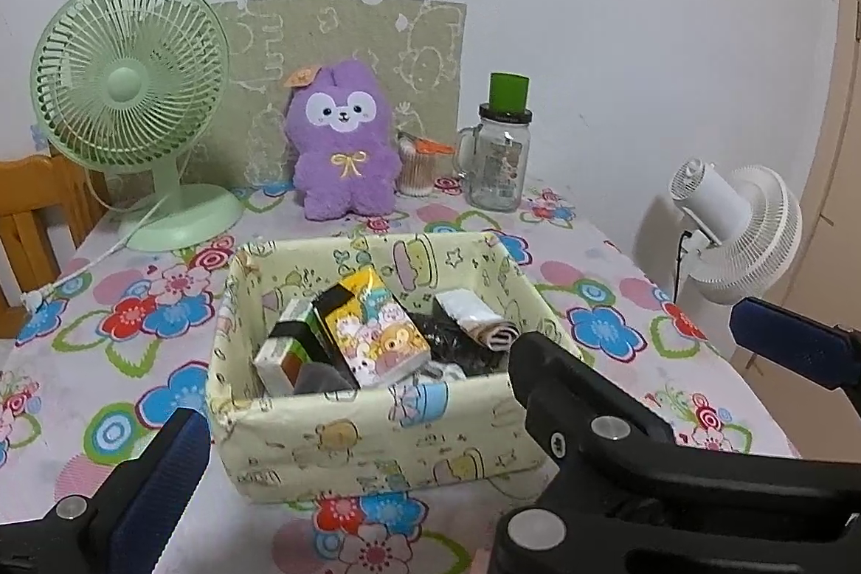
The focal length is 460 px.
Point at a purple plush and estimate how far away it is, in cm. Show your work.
Position in the image: (344, 148)
Edge pixels: (294, 148), (392, 133)
Span in the image = √((392 - 294)² + (148 - 133)²) = 99 px
True span ≈ 12.7 cm
Depth = focal length · true span / span in the image = 460 · 12.7 / 99 = 59.0 cm
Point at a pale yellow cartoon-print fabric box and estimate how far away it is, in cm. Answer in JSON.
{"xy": [377, 436], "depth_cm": 20.9}
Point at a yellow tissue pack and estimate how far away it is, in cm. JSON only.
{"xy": [377, 340], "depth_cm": 28.1}
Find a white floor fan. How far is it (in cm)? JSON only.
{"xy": [738, 237], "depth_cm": 62.6}
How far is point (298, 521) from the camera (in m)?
0.241
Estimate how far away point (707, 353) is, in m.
0.366
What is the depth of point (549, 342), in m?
0.102
